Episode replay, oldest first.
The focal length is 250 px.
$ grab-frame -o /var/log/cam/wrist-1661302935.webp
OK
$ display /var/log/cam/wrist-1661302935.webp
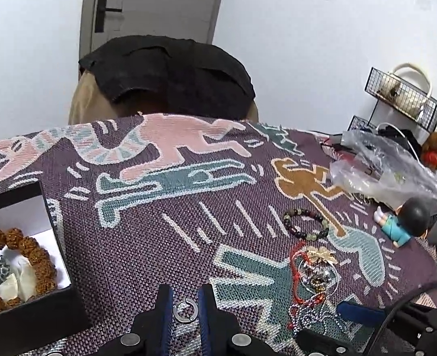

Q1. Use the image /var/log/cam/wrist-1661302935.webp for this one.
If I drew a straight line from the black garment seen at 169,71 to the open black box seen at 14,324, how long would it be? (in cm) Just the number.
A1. 63.0

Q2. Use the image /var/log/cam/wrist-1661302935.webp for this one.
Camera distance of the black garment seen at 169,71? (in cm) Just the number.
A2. 60.2

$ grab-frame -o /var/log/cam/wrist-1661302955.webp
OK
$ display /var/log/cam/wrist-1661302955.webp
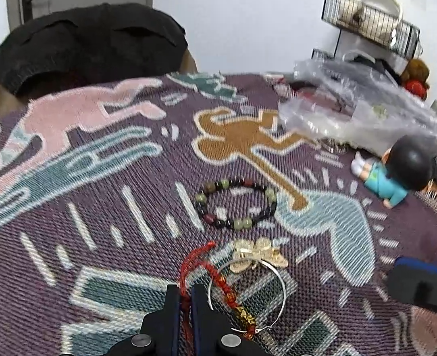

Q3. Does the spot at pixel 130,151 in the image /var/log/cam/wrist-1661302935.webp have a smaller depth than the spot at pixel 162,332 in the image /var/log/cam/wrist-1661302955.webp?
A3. no

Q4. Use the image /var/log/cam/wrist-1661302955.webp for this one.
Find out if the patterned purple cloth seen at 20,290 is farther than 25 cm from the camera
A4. no

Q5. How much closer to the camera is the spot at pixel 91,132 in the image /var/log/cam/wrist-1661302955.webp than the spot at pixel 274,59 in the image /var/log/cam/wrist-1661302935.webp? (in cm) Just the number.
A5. 94.3

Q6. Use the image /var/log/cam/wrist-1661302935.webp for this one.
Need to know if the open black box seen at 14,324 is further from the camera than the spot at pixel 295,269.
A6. no

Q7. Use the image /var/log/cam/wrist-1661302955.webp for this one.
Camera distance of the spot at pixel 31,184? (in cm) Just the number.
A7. 19.1

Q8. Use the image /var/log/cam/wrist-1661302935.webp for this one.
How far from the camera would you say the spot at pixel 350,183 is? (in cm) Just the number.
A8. 39.6

